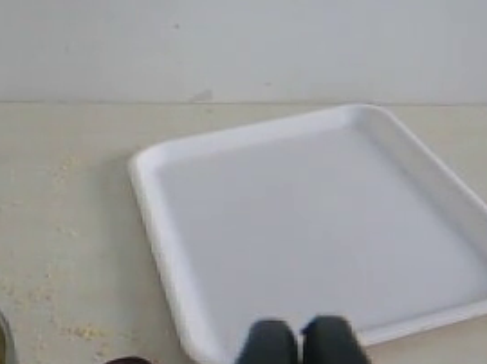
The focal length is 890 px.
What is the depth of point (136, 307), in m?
0.484
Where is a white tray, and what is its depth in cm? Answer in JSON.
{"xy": [294, 218], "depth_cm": 55.3}
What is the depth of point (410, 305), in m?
0.470
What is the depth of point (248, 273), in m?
0.505
